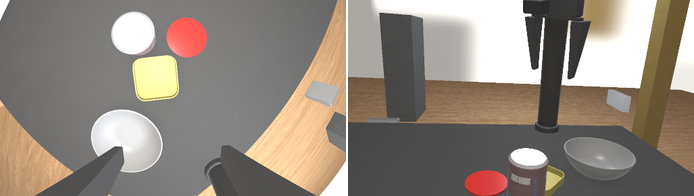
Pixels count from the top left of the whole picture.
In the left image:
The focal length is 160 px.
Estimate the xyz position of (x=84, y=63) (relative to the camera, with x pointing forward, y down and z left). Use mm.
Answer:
(337, -85, 219)

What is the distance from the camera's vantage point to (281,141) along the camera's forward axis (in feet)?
4.079

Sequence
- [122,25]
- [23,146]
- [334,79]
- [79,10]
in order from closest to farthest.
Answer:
[122,25] < [79,10] < [23,146] < [334,79]

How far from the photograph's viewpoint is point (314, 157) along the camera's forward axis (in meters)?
1.441

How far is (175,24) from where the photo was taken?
33.2 cm

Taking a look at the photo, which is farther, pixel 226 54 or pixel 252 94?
pixel 252 94

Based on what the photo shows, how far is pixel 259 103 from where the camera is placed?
1.339ft

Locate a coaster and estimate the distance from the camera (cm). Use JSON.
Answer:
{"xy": [186, 37], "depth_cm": 34.2}

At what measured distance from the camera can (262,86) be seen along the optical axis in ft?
1.298

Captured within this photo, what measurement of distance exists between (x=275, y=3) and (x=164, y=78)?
16.03 inches

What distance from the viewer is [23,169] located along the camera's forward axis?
42.82 inches

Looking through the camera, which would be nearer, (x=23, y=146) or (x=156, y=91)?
(x=156, y=91)

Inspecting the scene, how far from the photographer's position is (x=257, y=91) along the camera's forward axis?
0.399 meters

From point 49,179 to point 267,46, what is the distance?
6.753ft

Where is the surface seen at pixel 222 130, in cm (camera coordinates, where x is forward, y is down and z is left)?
(41.7, 9.0, -13.8)

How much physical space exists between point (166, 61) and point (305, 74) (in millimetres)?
1486

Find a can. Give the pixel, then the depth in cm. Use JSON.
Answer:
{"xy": [133, 33], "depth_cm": 23.3}

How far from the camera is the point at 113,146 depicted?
38.5 cm

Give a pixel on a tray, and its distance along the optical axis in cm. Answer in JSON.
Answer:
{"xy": [155, 77], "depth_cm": 36.1}

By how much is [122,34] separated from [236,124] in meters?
0.371

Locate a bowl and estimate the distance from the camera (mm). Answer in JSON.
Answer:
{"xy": [128, 137], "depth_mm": 392}
